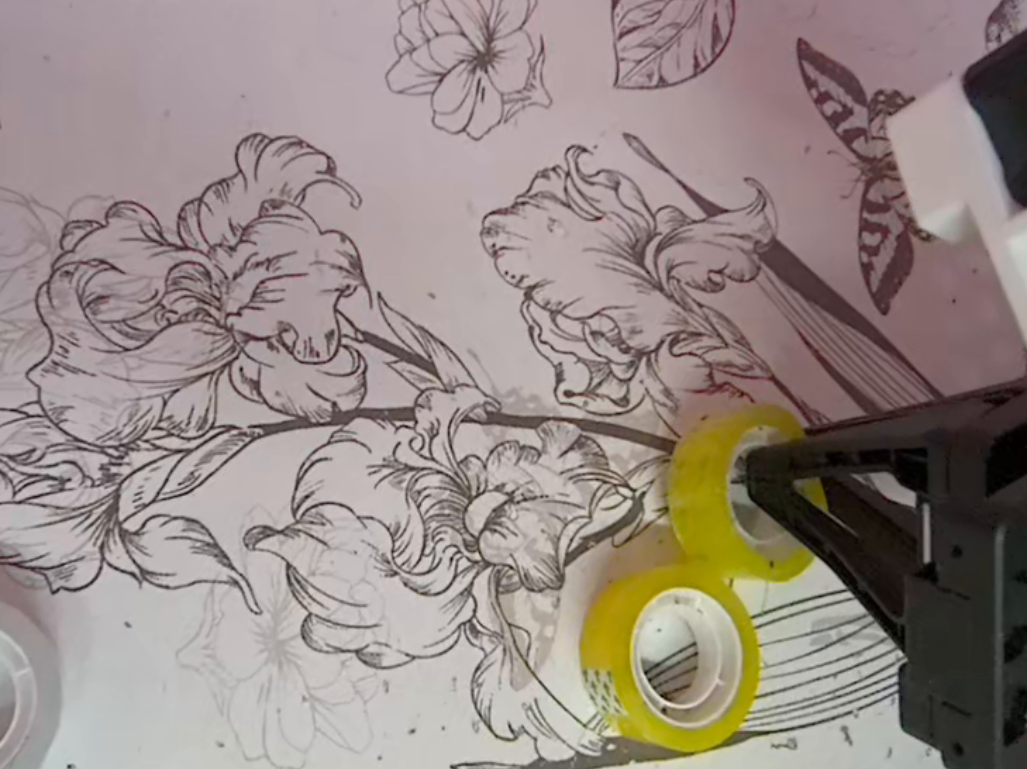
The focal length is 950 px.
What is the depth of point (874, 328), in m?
0.33
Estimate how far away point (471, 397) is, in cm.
28.1
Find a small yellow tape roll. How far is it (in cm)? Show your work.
Pixel: (672, 621)
Edge pixels: (586, 682), (757, 640)
Size in the image = sqrt((757 - 586)^2 + (682 - 640)^2) = 176 px
Real size: about 5.1 cm
Depth = focal length * real size / size in the image = 950 * 5.1 / 176 = 27.5 cm
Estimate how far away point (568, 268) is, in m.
0.30
